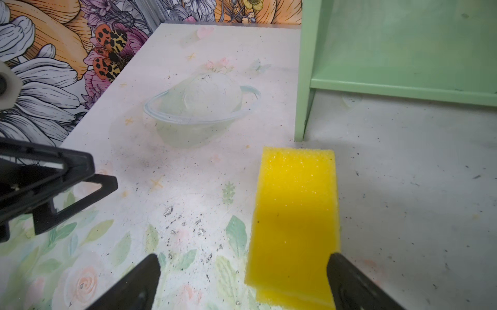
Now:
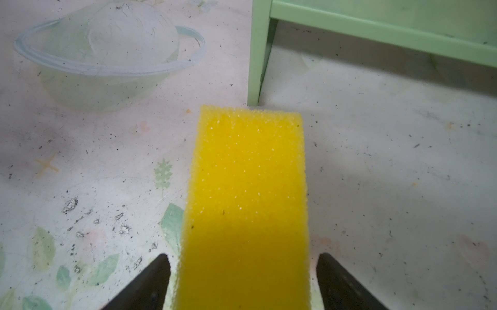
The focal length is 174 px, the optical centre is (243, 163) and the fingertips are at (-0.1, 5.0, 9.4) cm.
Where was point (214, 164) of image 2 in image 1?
[271, 183]
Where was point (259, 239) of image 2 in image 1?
[302, 234]
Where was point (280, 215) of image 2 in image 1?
[317, 220]
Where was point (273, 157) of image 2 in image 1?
[312, 180]
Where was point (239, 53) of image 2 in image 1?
[287, 100]
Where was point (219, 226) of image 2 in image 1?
[275, 223]
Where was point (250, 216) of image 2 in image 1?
[296, 218]
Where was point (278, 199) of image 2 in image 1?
[316, 209]
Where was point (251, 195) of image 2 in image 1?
[297, 205]
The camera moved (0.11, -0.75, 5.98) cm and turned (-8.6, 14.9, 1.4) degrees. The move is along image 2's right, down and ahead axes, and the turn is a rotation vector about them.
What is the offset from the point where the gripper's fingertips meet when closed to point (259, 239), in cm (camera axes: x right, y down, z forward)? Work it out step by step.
Match in image 1: (302, 234)
Lens distortion: small
With the camera's turn undone = (302, 234) rotated by (8.6, -14.9, -1.4) degrees = (254, 201)
Shift in y = 201 − 239 = -38 px
Pixels from centre = 201 − 163 = 38 px
Depth = (focal length × move down − pixels from centre × move ahead) / shift = (174 × (-0.75) − 38 × 5.98) / (-38) = (-130.5 − 227.24) / (-38) = -357.74 / (-38) = 9.4 cm
Right of the camera ≈ 0.9 cm
Down from the camera ≈ 3.8 cm
Offset = (right, down, depth) − fingertips = (0.9, 3.8, 9.4) − (-0.1, 5.0, 9.4) = (1.0, -1.2, 0.0) cm
Between the fingers? maybe
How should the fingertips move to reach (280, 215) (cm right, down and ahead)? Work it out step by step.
Match in image 1: (317, 220)
Lens distortion: small
With the camera's turn undone = (317, 220) rotated by (8.6, -14.9, -1.4) degrees = (267, 188)
Shift in y = 188 − 215 = -27 px
Pixels from centre = 188 − 163 = 25 px
Depth = (focal length × move down − pixels from centre × move ahead) / shift = (174 × (-0.75) − 25 × 5.98) / (-27) = (-130.5 − 149.5) / (-27) = -280 / (-27) = 10.4 cm
Right of the camera ≈ 2.2 cm
Down from the camera ≈ 2.9 cm
Offset = (right, down, depth) − fingertips = (2.2, 2.9, 10.4) − (-0.1, 5.0, 9.4) = (2.3, -2.1, 1.0) cm
Between the fingers? no
